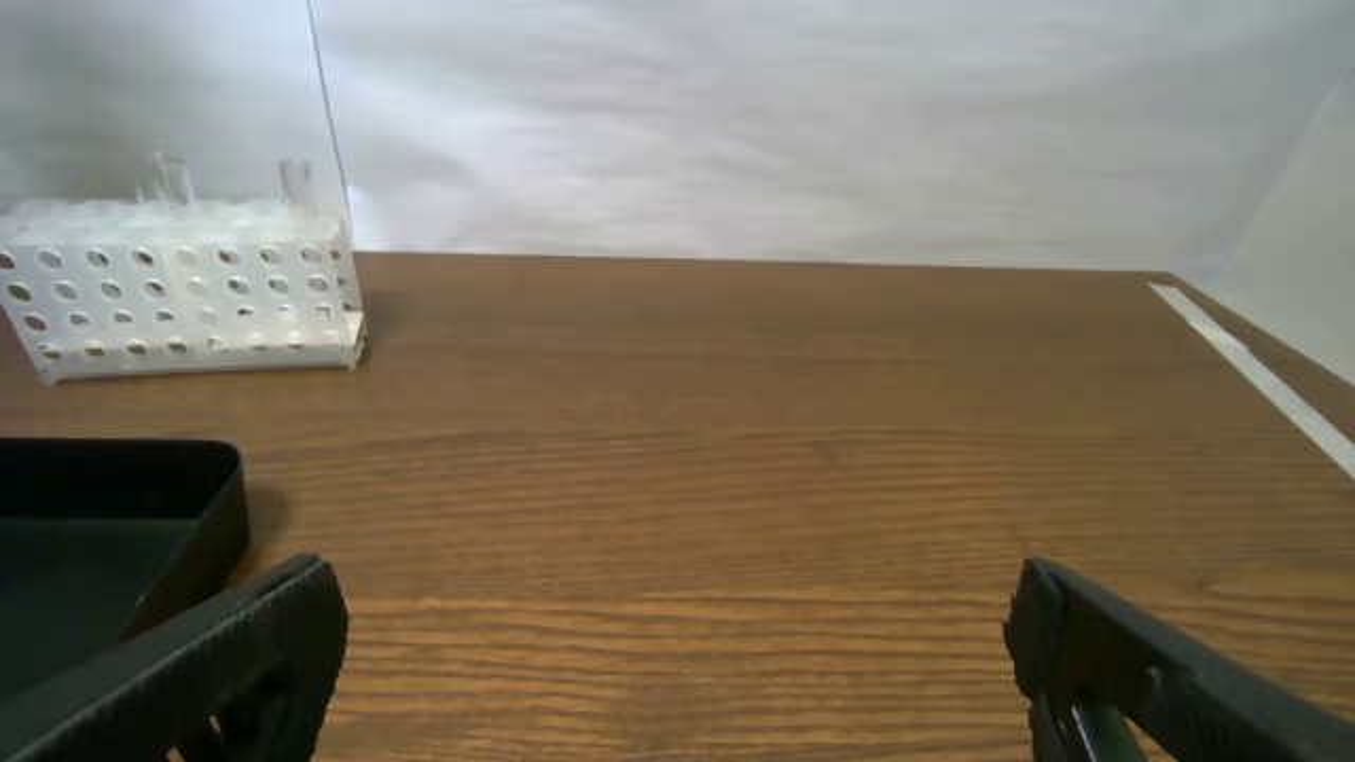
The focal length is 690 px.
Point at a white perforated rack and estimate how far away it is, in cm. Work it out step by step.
Pixel: (161, 286)
Opposite edges: (177, 206), (185, 369)
Apparent size = sqrt((185 - 177)^2 + (369 - 206)^2) = 163 px
Actual size: about 9.9 cm
Depth = focal length * actual size / apparent size = 690 * 9.9 / 163 = 41.9 cm
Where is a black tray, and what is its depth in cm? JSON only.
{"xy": [123, 519], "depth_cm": 32.3}
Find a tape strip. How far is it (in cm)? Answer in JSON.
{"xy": [1281, 394], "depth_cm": 50.5}
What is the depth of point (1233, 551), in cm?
36.3
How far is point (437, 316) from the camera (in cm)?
51.4
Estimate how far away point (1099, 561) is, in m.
0.351
